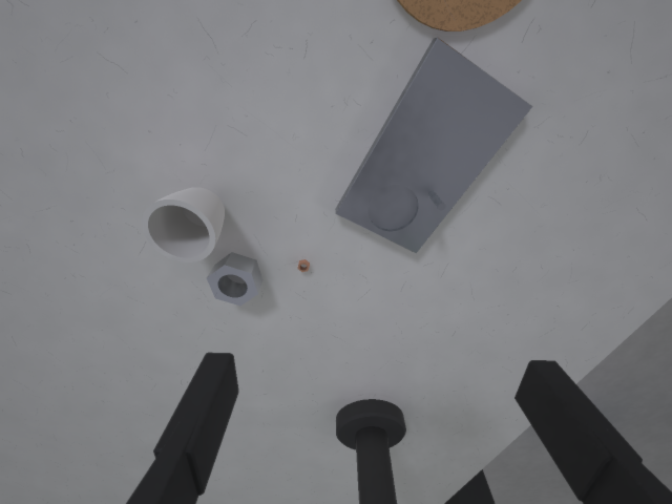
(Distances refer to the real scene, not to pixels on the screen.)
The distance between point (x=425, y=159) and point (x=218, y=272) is 18.3 centimeters.
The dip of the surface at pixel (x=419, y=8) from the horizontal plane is 0 deg.
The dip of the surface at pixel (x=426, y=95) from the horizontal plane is 0 deg.
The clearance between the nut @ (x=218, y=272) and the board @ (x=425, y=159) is 8.5 centimeters.
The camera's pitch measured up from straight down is 32 deg.
